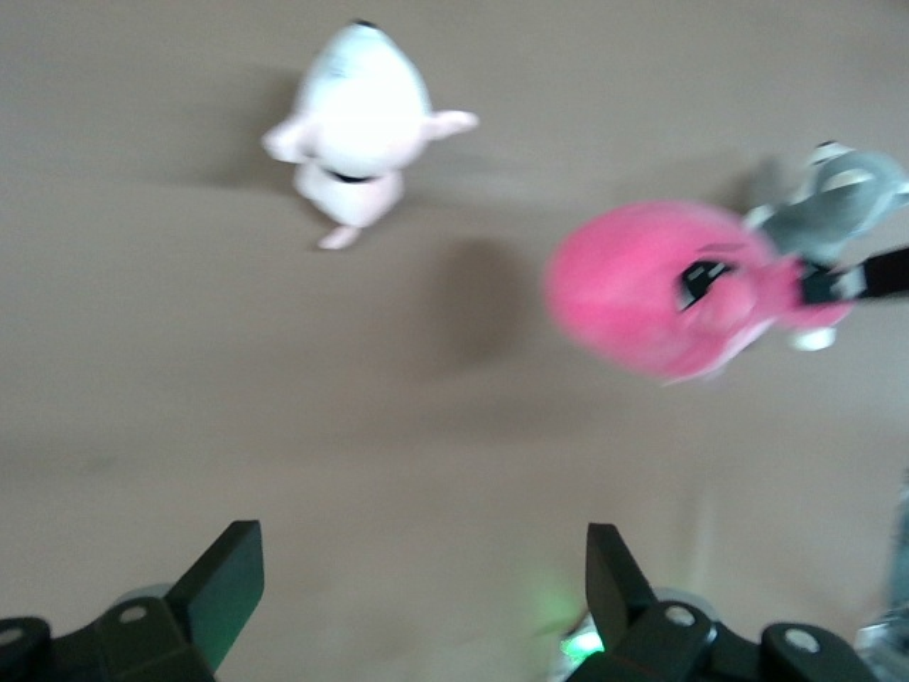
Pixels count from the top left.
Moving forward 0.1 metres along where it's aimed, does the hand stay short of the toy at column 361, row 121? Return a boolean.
true

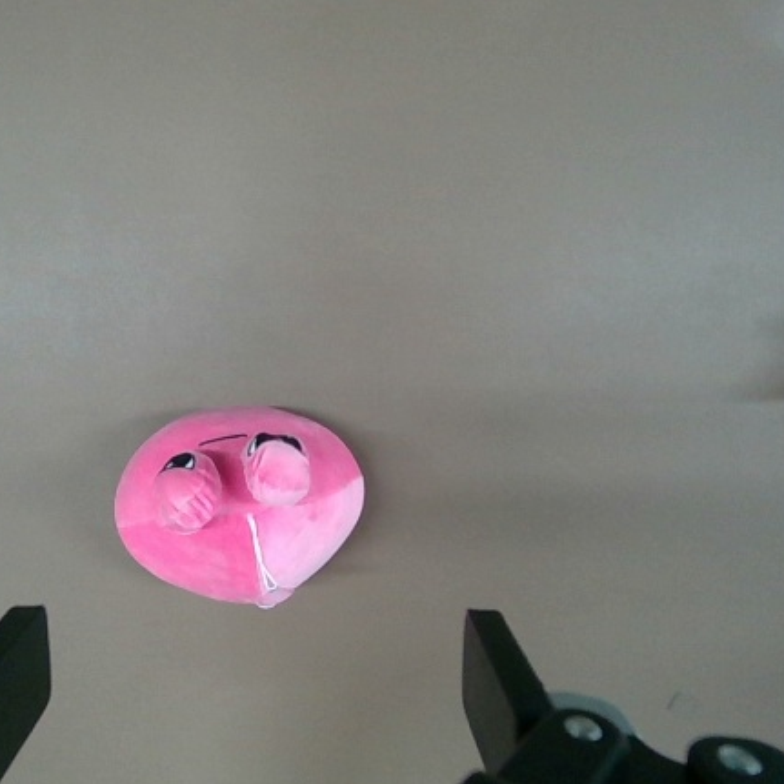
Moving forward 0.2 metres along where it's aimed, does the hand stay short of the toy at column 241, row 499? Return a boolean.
true

